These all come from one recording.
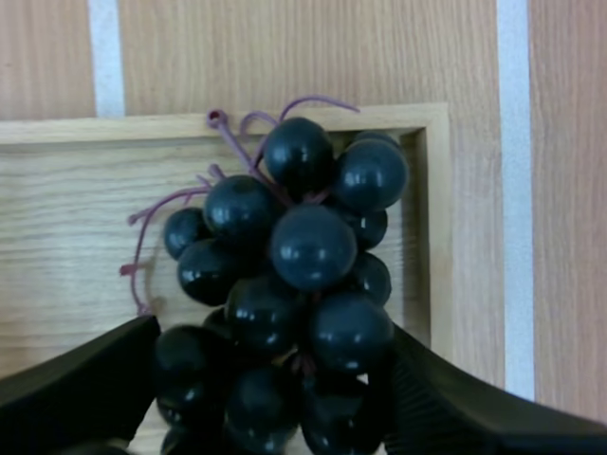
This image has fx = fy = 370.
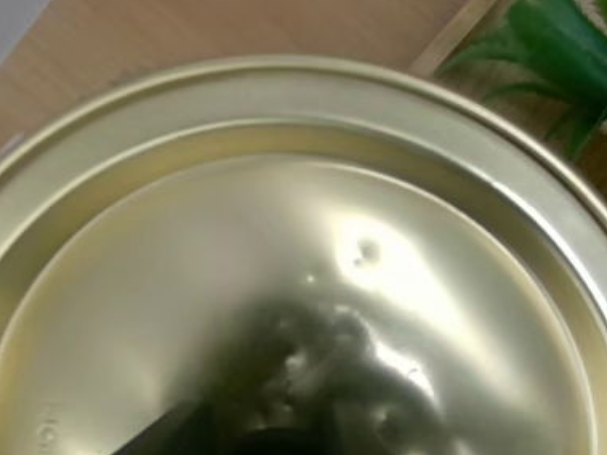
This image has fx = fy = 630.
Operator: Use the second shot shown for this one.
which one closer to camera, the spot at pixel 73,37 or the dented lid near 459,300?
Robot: the dented lid near 459,300
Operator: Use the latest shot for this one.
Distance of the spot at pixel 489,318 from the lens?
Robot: 134 mm
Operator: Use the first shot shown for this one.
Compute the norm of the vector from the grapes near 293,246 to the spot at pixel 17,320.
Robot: 138 mm
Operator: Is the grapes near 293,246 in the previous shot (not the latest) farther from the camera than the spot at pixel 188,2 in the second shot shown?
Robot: no
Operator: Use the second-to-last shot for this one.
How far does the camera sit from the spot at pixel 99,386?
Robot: 83 mm
